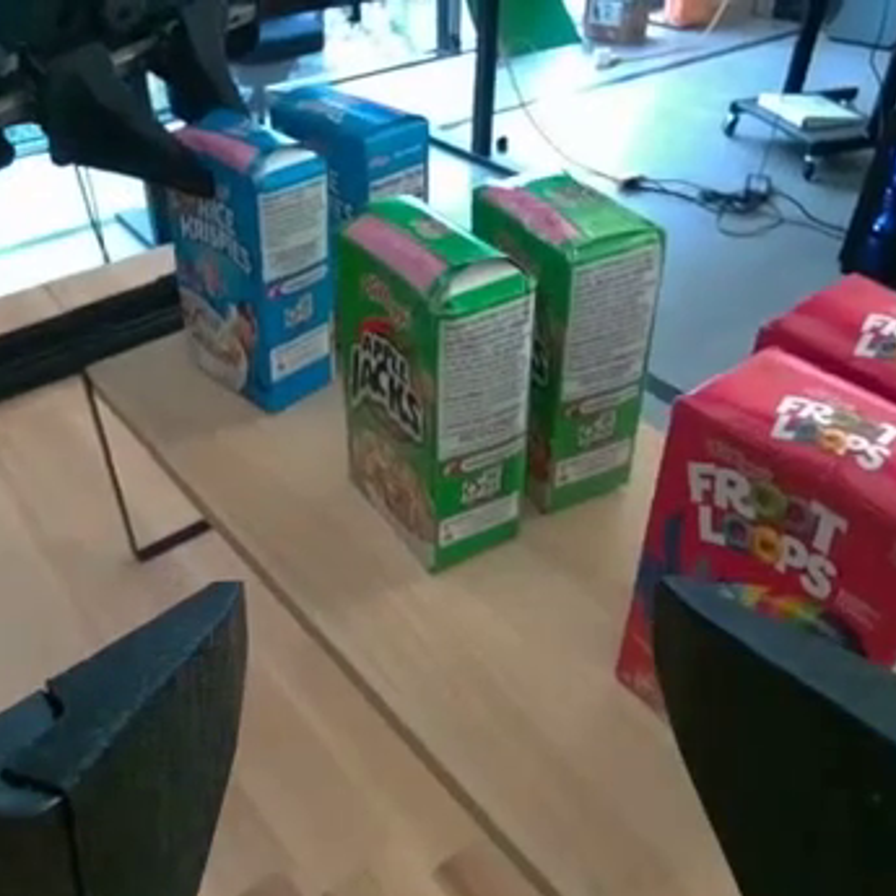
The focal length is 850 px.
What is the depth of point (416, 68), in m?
3.749
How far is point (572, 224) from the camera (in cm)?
29.8
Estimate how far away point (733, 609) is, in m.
0.094
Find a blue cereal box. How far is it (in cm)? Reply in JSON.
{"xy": [250, 232], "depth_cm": 36.4}
